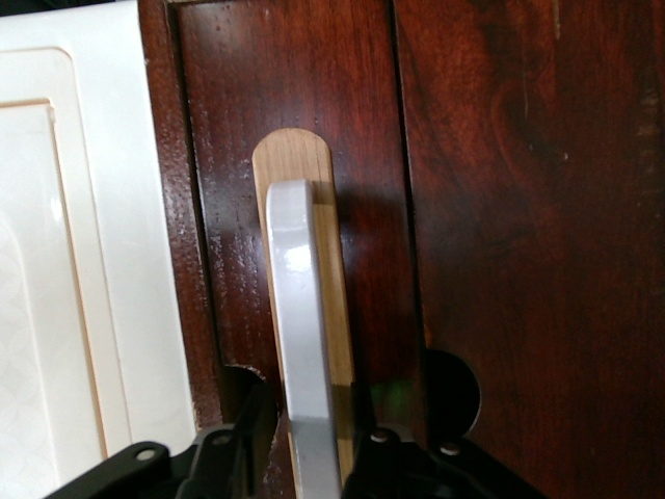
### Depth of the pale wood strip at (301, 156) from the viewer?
14.7 cm

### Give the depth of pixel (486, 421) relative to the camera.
15.7 cm

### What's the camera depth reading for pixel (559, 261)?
14.9 cm

